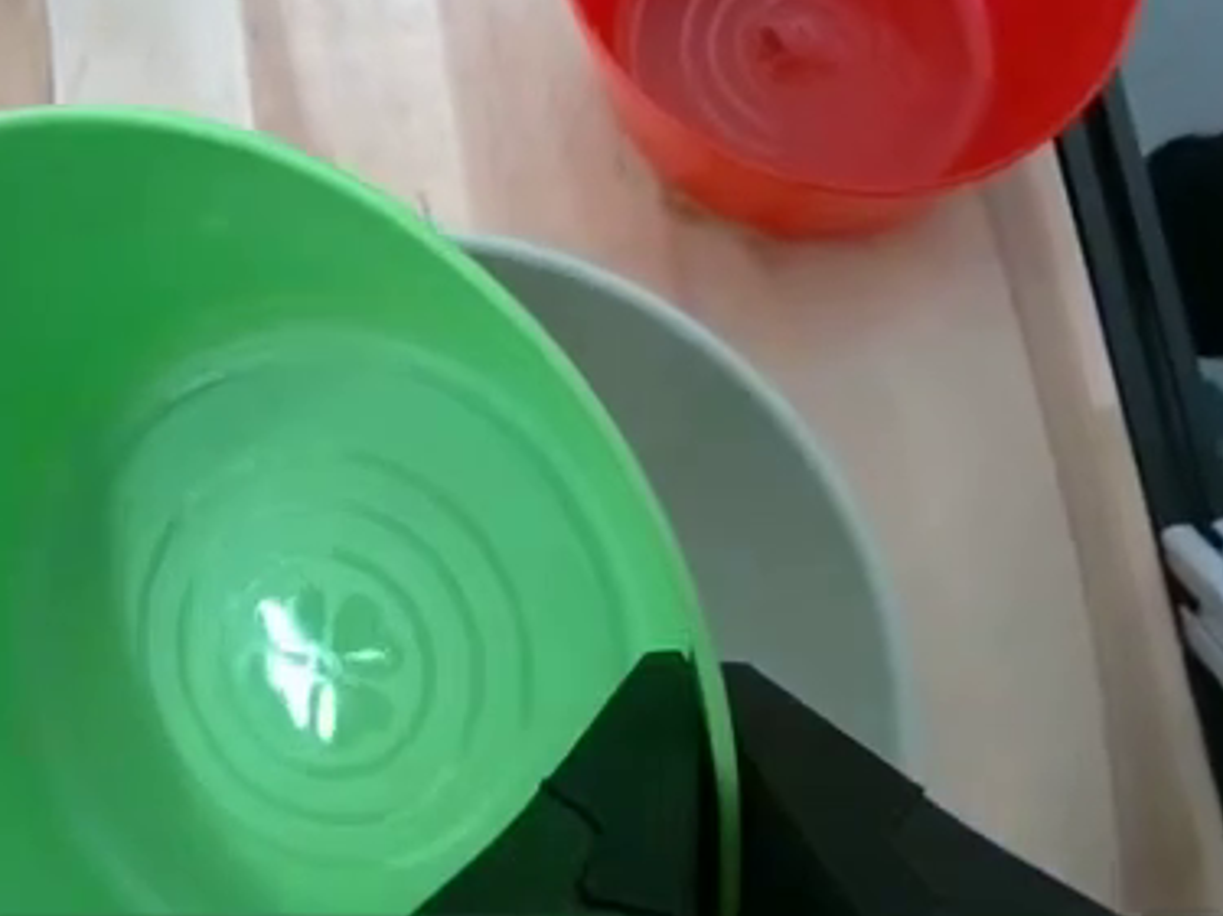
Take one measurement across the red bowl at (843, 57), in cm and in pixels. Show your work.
Physical span ~ 9.9 cm
Edge pixels: (604, 78), (1103, 78)
Apparent span = 1103 - 604 = 499 px
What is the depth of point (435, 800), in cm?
14.6
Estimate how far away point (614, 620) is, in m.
0.130
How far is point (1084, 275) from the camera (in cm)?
25.0
